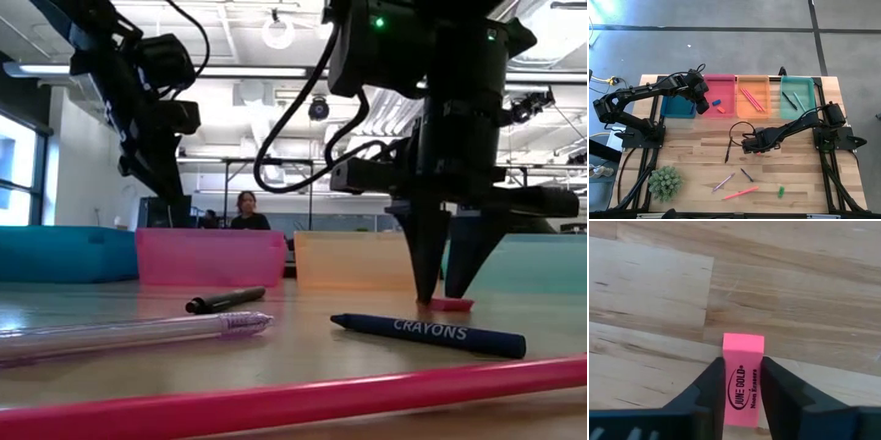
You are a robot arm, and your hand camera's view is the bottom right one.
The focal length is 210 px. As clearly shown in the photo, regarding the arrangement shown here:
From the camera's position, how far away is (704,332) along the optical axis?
0.098m

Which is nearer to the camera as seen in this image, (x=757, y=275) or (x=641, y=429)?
(x=641, y=429)

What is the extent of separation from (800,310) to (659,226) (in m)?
0.073

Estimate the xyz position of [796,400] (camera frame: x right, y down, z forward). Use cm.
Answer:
(1.9, 2.2, 6.4)

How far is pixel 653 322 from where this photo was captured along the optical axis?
0.097m

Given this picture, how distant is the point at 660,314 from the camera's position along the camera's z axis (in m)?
0.096

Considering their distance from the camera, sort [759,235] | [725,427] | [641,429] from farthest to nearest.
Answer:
1. [725,427]
2. [759,235]
3. [641,429]

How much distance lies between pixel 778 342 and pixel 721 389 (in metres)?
0.040

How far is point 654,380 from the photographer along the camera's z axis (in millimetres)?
104

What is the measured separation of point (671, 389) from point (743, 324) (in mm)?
50

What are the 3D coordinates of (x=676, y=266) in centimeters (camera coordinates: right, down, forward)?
(-2.6, -2.9, 9.1)

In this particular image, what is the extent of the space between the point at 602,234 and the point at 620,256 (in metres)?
0.012

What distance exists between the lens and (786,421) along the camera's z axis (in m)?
0.071

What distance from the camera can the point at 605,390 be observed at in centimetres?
10.5

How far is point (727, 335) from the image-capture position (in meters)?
0.097

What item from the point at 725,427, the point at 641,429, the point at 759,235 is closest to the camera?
the point at 641,429

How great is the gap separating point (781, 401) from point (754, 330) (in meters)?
0.036

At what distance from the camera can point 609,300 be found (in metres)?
0.094

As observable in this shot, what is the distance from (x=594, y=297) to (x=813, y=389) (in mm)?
103

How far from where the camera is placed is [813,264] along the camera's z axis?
0.300ft

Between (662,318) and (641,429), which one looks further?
(662,318)

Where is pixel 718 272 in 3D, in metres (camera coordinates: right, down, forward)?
(-0.007, -0.026, 0.092)
